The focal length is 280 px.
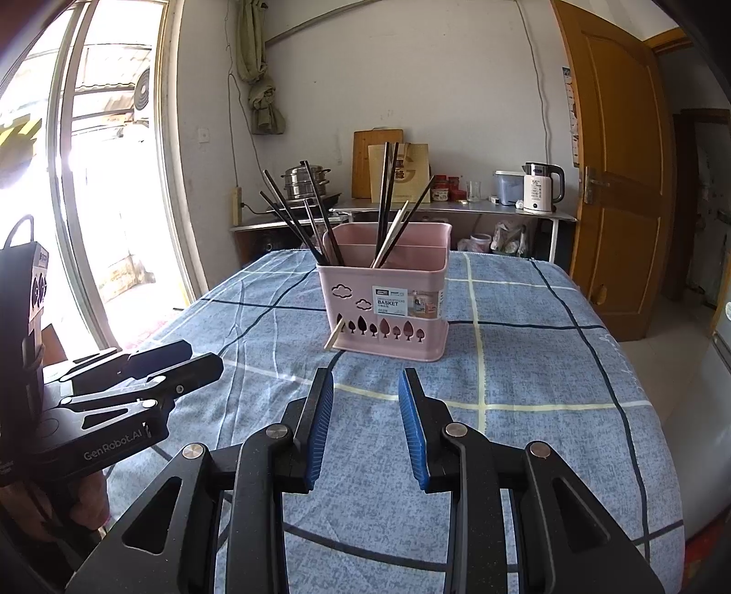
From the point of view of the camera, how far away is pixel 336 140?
1550mm

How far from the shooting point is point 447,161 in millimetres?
1438

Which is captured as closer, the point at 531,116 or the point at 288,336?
the point at 288,336

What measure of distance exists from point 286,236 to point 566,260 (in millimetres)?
1538

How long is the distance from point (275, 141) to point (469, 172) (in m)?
1.287

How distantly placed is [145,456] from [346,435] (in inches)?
8.46

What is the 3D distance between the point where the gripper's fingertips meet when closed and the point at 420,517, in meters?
0.122

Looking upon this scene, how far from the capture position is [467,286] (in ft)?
1.551

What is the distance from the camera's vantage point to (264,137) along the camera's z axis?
1.596 meters

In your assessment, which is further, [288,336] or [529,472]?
[288,336]

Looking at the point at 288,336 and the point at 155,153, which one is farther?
the point at 155,153

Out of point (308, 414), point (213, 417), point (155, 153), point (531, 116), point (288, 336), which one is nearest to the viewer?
point (308, 414)

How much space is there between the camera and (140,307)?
226.5 cm

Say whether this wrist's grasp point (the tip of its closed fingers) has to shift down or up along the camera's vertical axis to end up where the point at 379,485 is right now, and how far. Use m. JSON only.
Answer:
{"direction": "down", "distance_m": 0.101}

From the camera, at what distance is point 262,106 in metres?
1.411

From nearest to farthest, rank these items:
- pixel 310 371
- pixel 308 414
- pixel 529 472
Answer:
1. pixel 529 472
2. pixel 308 414
3. pixel 310 371

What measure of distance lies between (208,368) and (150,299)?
3166mm

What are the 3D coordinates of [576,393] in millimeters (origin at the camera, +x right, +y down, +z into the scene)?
(225, 91, 223)

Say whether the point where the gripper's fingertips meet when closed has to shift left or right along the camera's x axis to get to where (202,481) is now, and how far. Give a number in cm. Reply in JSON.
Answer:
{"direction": "left", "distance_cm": 4.5}

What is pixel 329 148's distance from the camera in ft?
5.212

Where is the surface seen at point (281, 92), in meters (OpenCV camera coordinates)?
(-0.556, -1.461, 1.442)

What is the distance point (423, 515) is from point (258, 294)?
0.474 m

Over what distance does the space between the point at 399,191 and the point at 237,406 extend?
1338 mm

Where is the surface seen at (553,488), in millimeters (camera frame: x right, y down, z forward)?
(48, 46, 48)

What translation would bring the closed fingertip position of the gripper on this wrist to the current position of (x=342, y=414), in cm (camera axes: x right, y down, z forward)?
(-2.1, 6.6, 12.5)

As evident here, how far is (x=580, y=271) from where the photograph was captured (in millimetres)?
1090

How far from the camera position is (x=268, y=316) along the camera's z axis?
0.437m
